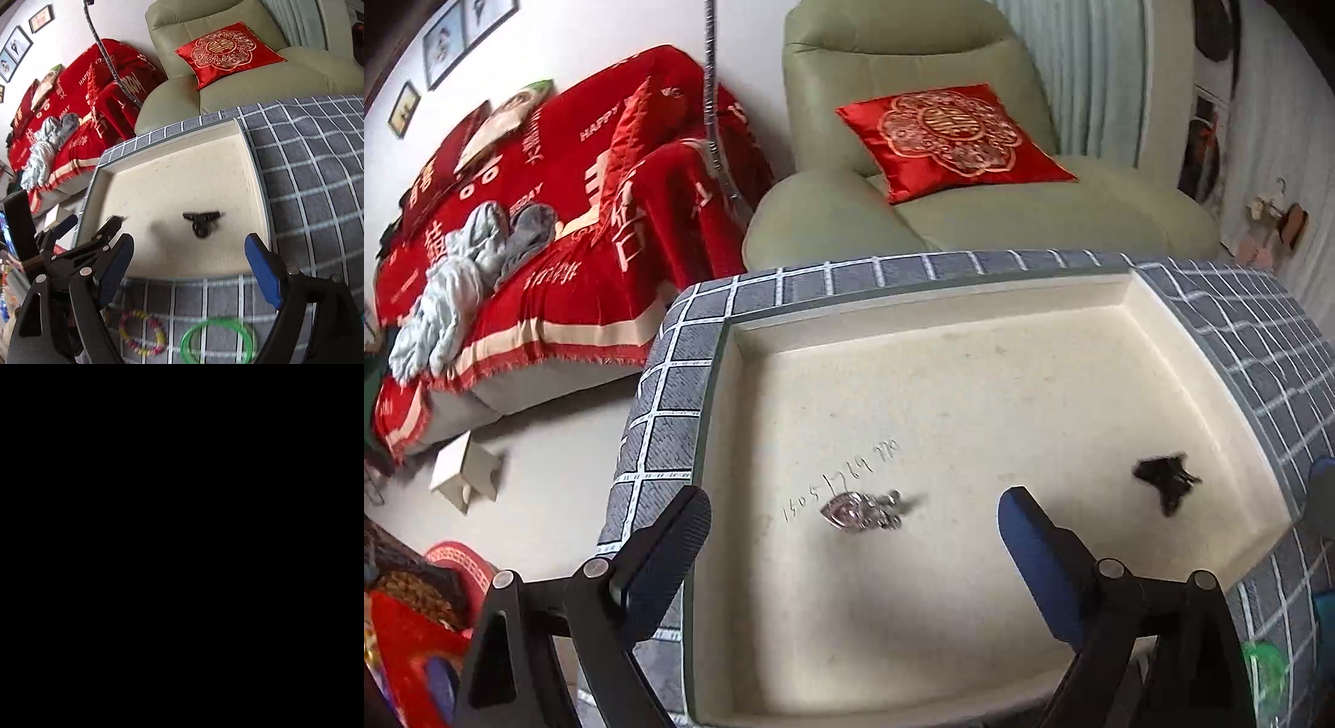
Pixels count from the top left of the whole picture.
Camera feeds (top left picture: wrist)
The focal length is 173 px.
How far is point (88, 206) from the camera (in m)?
0.291
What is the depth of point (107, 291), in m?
0.070
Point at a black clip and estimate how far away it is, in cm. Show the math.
Pixel: (201, 223)
Edges: (201, 212), (202, 238)
Span in the image = √((202 − 201)² + (238 − 212)²) = 26 px
True span ≈ 3.0 cm
Distance = focal length × true span / span in the image = 173 × 3.0 / 26 = 20.0 cm
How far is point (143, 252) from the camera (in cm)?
21.9
